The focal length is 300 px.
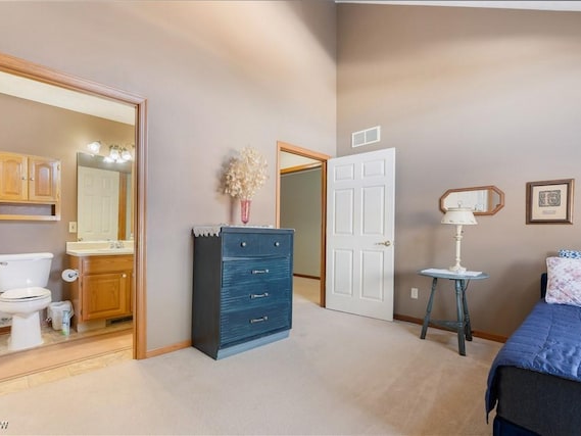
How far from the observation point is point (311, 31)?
3.92m

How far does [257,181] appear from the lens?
286 cm

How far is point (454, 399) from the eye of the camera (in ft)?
6.20

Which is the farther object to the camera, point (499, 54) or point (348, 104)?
point (348, 104)

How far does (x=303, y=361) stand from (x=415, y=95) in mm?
3087

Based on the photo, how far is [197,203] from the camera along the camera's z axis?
267 cm

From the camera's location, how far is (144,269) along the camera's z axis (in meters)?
2.32

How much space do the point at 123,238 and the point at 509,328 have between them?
4.31 metres

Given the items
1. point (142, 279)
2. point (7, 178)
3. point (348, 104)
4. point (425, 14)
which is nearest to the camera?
point (142, 279)

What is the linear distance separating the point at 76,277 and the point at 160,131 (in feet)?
5.93

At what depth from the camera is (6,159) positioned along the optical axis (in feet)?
9.64

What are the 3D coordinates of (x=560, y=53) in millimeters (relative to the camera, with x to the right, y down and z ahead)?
(2333, -1427, 2743)

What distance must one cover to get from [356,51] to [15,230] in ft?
14.8

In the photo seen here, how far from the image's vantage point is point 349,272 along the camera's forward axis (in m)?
3.83

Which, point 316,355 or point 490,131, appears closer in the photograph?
point 316,355

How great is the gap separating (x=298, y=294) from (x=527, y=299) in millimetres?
3007

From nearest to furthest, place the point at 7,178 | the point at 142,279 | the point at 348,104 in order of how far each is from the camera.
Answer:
the point at 142,279 → the point at 7,178 → the point at 348,104

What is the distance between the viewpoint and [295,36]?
369 centimetres

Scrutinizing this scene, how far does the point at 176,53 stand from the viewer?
2526 mm

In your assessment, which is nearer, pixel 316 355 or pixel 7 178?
pixel 316 355

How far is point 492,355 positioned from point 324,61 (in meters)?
3.77

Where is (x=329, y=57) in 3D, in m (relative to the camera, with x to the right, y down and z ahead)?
(0.52, -2.19, 4.19)

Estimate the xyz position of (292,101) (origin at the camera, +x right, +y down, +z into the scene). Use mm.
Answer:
(18, -1386, 3623)
